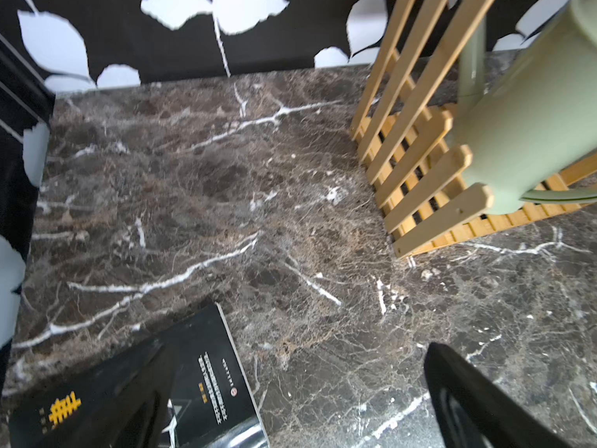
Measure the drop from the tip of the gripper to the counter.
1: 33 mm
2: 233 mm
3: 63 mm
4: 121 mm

2: 233 mm

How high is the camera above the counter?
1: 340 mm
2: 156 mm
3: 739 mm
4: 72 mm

1: 340 mm

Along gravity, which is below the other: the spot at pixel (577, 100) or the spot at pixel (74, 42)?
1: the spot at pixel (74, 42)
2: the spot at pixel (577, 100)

1: the spot at pixel (74, 42)

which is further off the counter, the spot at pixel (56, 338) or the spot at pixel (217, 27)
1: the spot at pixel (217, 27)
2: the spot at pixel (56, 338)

1: the spot at pixel (217, 27)

